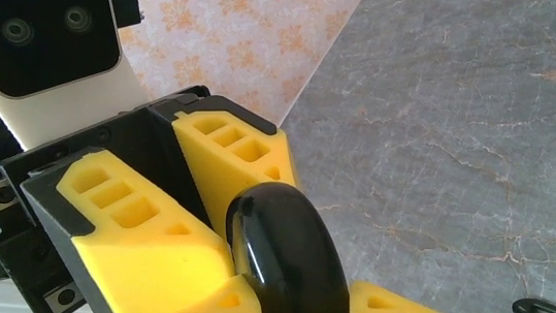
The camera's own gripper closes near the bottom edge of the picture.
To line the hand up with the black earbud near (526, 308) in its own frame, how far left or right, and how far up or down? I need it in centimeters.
Right by 15.6 centimeters; down by 15.6 centimeters.
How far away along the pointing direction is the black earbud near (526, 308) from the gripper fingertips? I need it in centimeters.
Approximately 14.1 centimeters.
